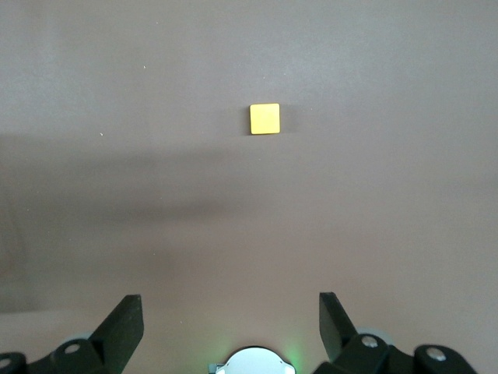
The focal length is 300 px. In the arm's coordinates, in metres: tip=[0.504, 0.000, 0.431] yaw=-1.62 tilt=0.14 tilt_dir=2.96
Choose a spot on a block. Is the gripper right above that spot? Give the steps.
Block: at (264, 118)
Where the gripper would land: (247, 161)
Error right in the picture ≈ 0.032 m
Error up in the picture ≈ 0.083 m
Picture right, in the arm's axes = (cos(yaw), sin(yaw)) = (cos(-1.62), sin(-1.62)) = (-0.049, -0.999)
Picture up, in the arm's axes = (-sin(yaw), cos(yaw)) = (0.999, -0.049)
Move = error right · picture right + error up · picture up = 0.032 · (-0.049, -0.999) + 0.083 · (0.999, -0.049) = (0.081, -0.036) m
Goal = tip + move = (0.504, 0.000) + (0.081, -0.036) = (0.585, -0.036) m
Distance to move = √(0.081² + (-0.036)²) = 0.089 m
Lined up (within 0.02 m)? 0.089 ≥ 0.02, so no
